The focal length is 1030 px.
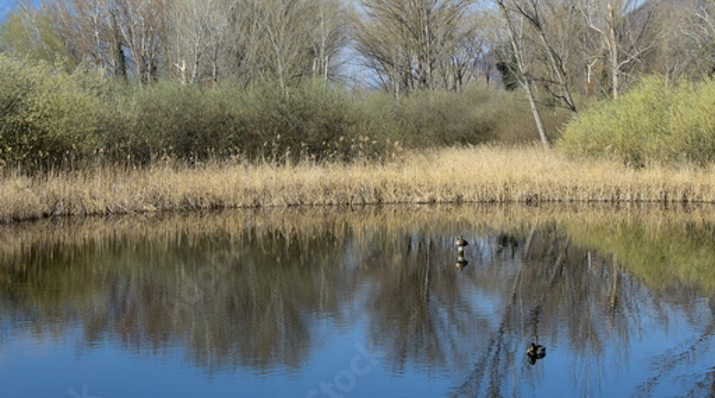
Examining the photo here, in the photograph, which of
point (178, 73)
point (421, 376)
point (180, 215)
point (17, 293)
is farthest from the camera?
point (178, 73)

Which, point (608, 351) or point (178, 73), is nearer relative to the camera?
point (608, 351)

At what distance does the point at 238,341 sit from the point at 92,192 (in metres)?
11.2

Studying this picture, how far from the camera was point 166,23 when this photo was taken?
45.8m

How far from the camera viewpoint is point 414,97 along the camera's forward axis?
3802 centimetres

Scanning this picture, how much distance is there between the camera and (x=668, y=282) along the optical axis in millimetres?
13370

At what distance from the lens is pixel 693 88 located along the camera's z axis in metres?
26.4

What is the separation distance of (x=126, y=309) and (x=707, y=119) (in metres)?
16.6

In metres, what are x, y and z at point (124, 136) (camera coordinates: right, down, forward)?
(-5.56, -1.51, 24.66)

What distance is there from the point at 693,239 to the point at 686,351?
25.4 ft

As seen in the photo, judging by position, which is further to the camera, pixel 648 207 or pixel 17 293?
pixel 648 207

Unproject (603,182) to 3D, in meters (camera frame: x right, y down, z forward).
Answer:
(5.69, -0.39, 23.69)

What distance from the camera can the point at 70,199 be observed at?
20.2 meters

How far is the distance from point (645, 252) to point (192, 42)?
29.4m

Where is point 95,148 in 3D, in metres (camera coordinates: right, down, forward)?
(-5.99, -1.16, 23.60)

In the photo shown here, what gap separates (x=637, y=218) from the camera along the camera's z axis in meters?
20.3

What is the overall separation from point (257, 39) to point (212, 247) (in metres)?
27.3

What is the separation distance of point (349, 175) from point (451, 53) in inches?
1121

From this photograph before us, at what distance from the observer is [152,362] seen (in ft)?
31.4

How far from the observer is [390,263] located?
50.0 ft

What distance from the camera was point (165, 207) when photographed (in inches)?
844

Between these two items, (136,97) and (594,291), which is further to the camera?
(136,97)

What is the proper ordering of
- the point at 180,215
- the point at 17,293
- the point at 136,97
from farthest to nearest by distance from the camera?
the point at 136,97 → the point at 180,215 → the point at 17,293
